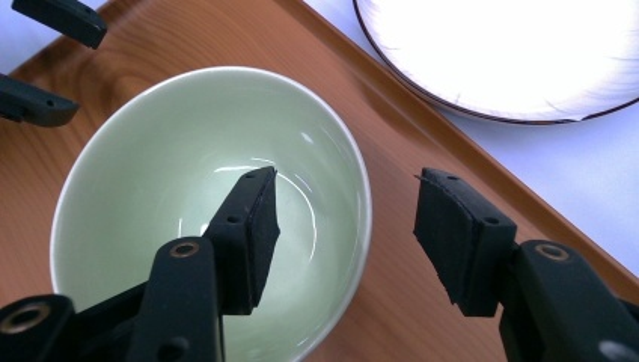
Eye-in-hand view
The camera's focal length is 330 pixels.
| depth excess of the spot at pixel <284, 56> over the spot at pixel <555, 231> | 5 cm. |
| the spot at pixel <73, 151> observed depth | 21 cm. |
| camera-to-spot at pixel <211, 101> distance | 15 cm. |
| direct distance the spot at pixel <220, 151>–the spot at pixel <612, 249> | 20 cm. |
